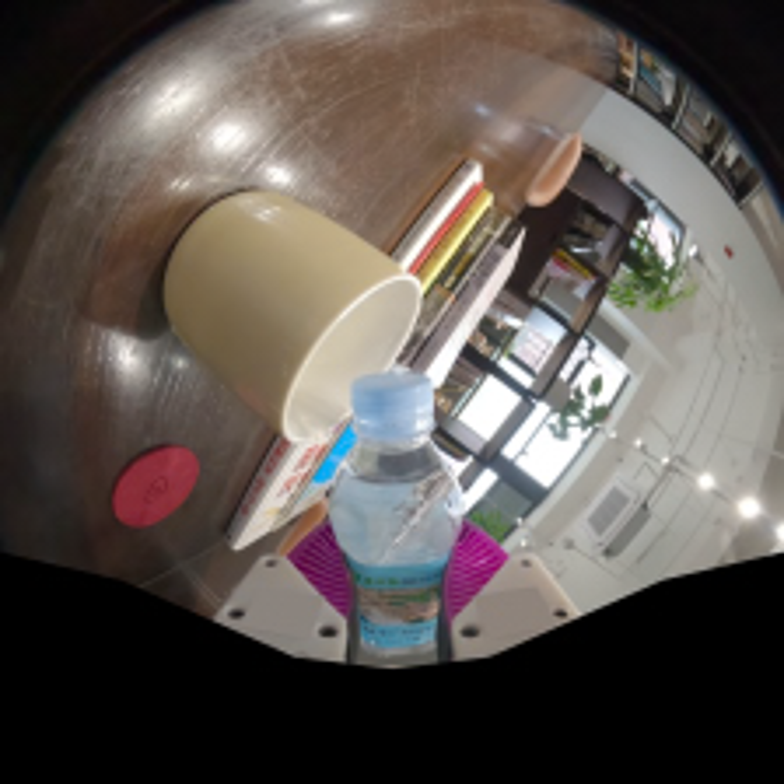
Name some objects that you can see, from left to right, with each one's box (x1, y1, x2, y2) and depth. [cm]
1. red round coaster: [112, 448, 200, 528]; 16.8 cm
2. cream cup: [164, 192, 420, 441]; 8.1 cm
3. book: [228, 438, 329, 550]; 30.4 cm
4. book: [392, 158, 483, 270]; 23.8 cm
5. book: [410, 182, 483, 273]; 26.3 cm
6. book: [410, 220, 525, 388]; 31.0 cm
7. book: [416, 189, 494, 290]; 26.6 cm
8. green potted plant: [550, 374, 609, 441]; 149.4 cm

